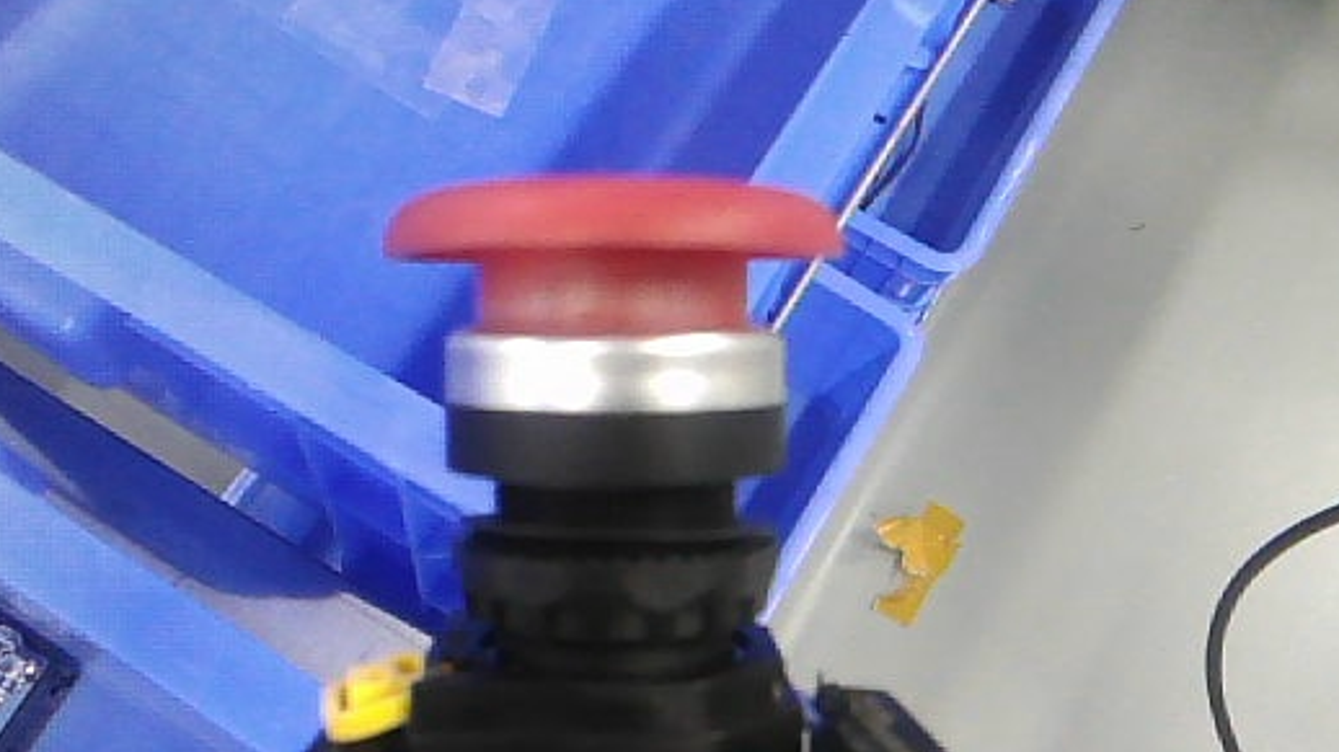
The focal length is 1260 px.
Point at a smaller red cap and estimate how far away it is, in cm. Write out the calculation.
Position in the image: (588, 251)
Edge pixels: (391, 255), (831, 255)
Size in the image = 831 − 391 = 440 px
Actual size ≈ 3.7 cm
Depth = focal length × actual size ÷ size in the image = 1260 × 3.7 ÷ 440 = 10.6 cm
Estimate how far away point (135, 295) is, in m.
0.235
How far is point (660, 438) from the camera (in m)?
0.099
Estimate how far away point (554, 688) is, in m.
0.103
